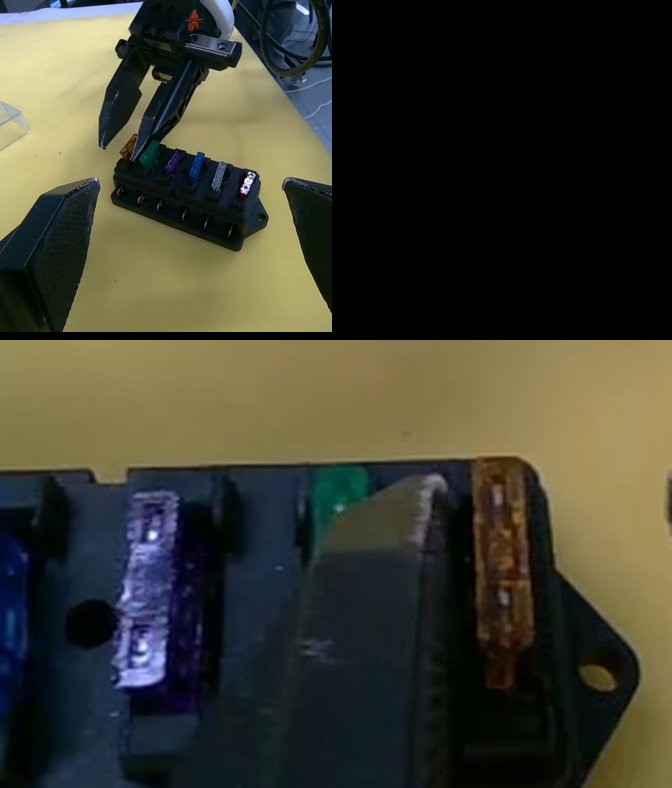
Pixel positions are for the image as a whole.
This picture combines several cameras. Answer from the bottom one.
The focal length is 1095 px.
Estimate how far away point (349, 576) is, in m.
0.08
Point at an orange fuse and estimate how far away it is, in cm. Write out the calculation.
Position in the image: (501, 573)
Opposite edges: (499, 459), (508, 688)
Size in the image = √((508 − 499)² + (688 − 459)²) = 229 px
Real size ≈ 2.2 cm
Distance from the camera = focal length × real size / size in the image = 1095 × 2.2 / 229 = 10.5 cm
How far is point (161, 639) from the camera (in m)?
0.09
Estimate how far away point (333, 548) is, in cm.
8.2
